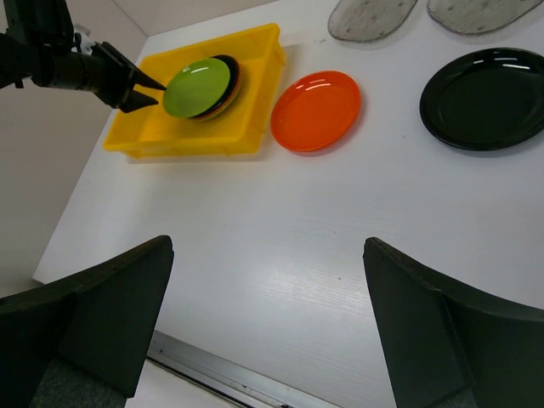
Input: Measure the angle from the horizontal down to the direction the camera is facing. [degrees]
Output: 53°
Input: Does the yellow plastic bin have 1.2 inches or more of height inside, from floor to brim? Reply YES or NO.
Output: YES
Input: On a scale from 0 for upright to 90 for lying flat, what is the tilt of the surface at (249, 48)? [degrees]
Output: 4°
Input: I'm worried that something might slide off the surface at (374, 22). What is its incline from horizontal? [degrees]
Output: 2°
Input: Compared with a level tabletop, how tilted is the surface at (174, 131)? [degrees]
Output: 0°
